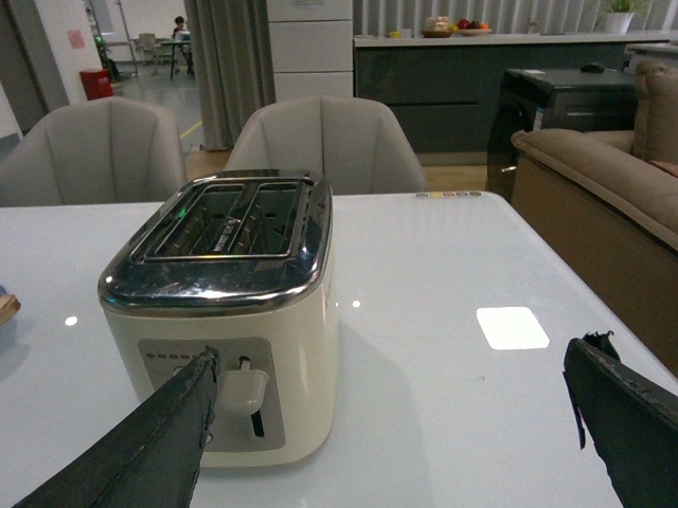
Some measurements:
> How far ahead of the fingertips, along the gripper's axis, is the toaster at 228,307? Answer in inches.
About 4.8 in
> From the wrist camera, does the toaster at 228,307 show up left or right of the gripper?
Left
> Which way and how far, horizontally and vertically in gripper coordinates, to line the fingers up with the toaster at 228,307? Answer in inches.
Left by 2.9 in and down by 3.1 in
